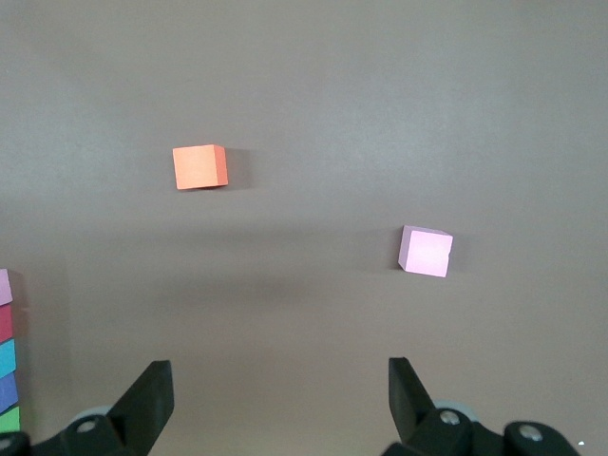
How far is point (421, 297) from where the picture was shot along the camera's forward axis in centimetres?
59.9

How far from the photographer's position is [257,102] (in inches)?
22.53

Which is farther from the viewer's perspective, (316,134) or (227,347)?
(227,347)

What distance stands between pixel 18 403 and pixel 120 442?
794 millimetres

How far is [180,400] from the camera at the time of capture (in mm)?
651

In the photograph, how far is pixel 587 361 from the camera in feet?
1.96

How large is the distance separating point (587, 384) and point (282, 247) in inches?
21.69

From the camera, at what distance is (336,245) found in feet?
1.95

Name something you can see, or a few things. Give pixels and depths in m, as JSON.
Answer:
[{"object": "pink block", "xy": [425, 252], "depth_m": 0.529}, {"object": "orange block", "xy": [199, 167], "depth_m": 0.532}]

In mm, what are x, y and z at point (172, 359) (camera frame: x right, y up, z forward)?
(-235, -228, 641)

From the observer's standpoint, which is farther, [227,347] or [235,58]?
[227,347]

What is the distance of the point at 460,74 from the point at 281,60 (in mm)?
271

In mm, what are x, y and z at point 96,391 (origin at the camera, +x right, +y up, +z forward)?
(-380, -294, 659)

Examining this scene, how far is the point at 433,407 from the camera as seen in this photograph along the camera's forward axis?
0.12 meters

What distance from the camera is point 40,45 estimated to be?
1.903 feet

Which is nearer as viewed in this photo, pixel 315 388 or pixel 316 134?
pixel 316 134

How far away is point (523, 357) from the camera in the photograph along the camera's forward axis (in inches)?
23.69

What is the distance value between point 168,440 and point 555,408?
675 millimetres
